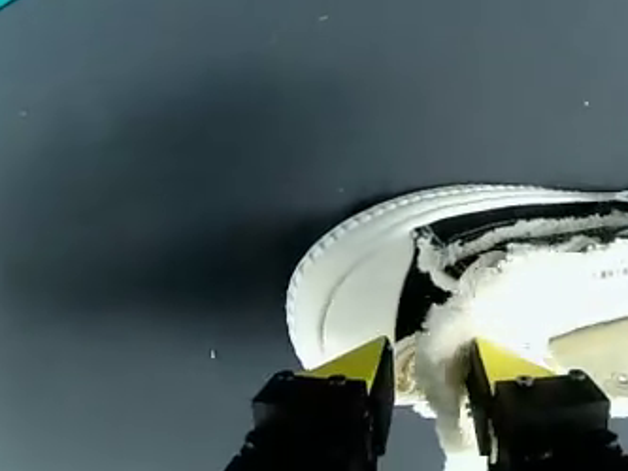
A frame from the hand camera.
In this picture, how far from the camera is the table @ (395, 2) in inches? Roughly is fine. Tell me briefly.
7 inches, roughly.
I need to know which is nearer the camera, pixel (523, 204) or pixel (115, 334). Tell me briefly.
It looks like pixel (523, 204) is nearer.
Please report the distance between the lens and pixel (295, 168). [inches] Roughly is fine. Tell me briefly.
Pixel (295, 168) sits about 8 inches away.
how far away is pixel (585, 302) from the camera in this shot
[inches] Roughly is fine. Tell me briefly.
7 inches or so.
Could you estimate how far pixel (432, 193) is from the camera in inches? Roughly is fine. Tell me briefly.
Pixel (432, 193) sits about 7 inches away.
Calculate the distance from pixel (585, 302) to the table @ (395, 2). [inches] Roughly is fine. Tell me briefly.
They're about 7 inches apart.
